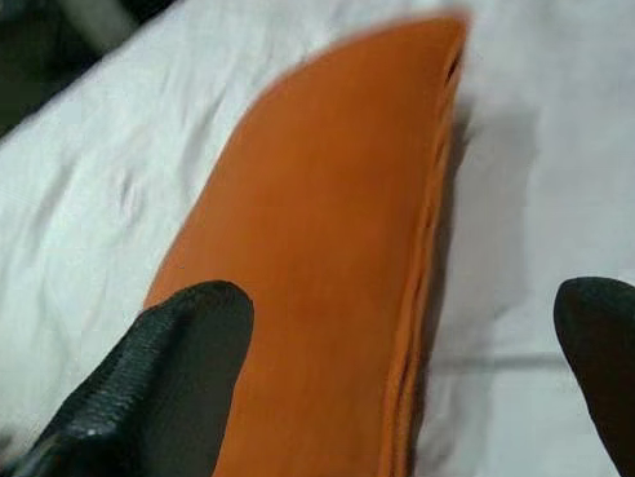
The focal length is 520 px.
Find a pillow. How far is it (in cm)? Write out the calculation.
Pixel: (314, 213)
Endpoints: (158, 276), (423, 310)
Span in the image = sqrt((423 - 158)^2 + (310 - 276)^2) = 267 px
True span ≈ 14.7 cm
Distance = focal length * true span / span in the image = 520 * 14.7 / 267 = 28.6 cm
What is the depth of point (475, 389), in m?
0.26
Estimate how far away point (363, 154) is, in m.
0.31
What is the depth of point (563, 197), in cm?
35.9
